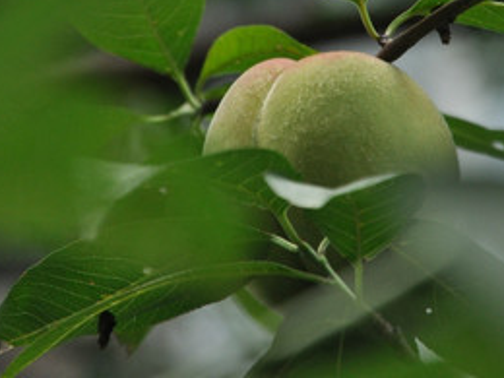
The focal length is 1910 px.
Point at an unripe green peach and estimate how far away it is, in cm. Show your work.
Location: (336, 119)
Edge pixels: (221, 103), (452, 138)
Apparent span = sqrt((452 - 221)^2 + (138 - 103)^2) = 234 px
Actual span ≈ 5.7 cm
Depth = focal length * actual span / apparent span = 1910 * 5.7 / 234 = 46.5 cm
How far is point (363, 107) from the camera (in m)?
0.466
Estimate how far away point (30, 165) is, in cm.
27.2
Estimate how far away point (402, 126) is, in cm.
46.5
